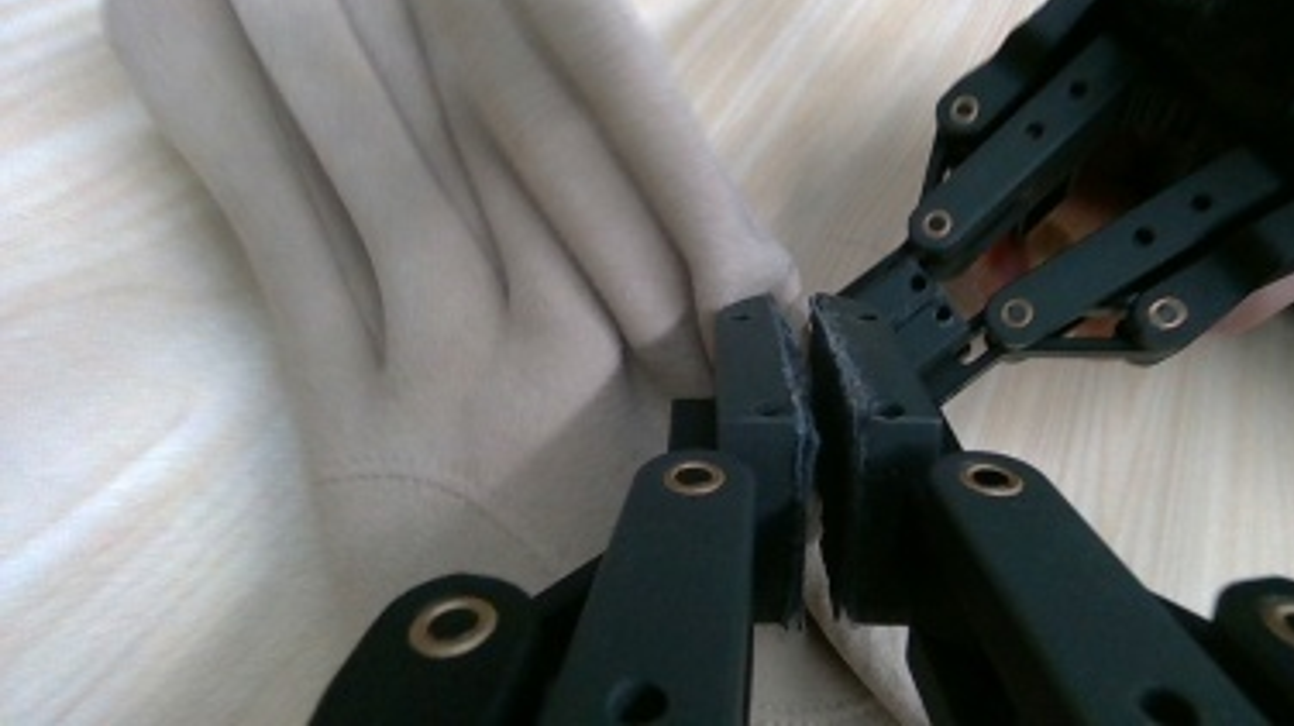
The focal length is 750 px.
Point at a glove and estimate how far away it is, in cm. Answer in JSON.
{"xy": [418, 108], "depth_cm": 12.2}
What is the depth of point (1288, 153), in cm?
11.6
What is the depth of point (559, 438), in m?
0.10
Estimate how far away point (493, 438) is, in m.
0.10
